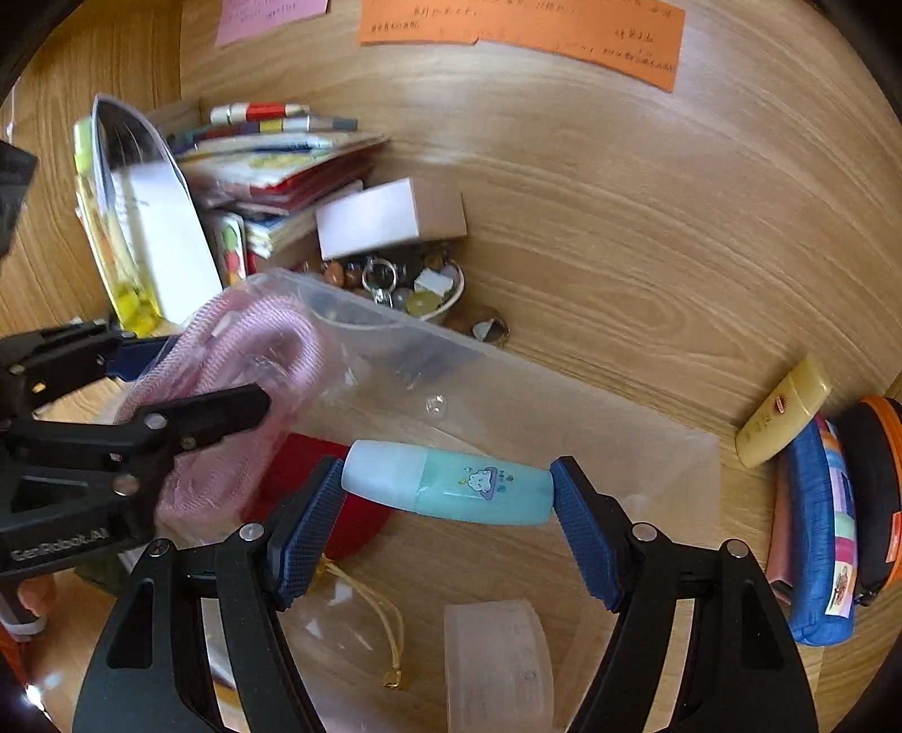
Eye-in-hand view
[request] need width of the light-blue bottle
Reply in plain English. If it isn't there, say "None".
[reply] Roughly 22 mm.
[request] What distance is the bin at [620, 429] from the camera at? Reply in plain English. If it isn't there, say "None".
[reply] The camera is 140 mm from the bin at [620, 429].
